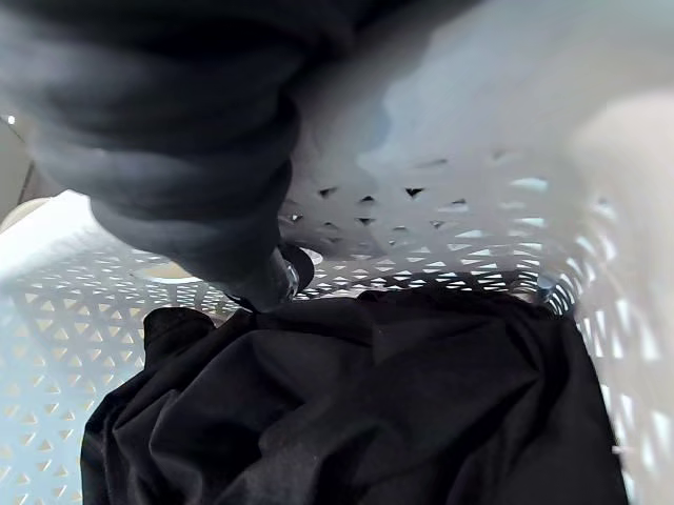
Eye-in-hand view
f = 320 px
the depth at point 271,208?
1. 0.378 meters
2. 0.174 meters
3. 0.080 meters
3
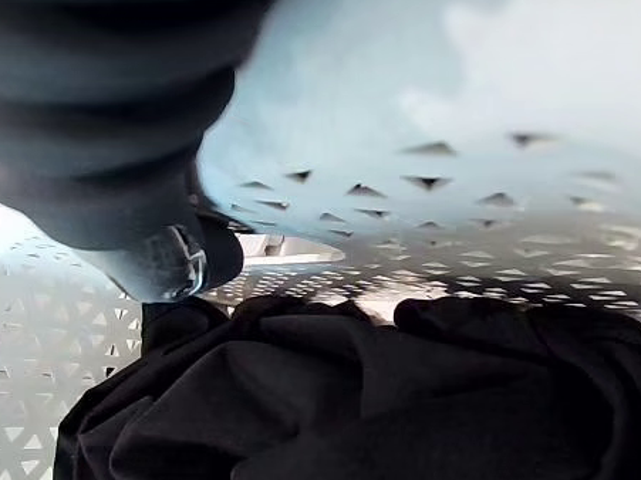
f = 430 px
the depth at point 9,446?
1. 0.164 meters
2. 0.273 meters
1
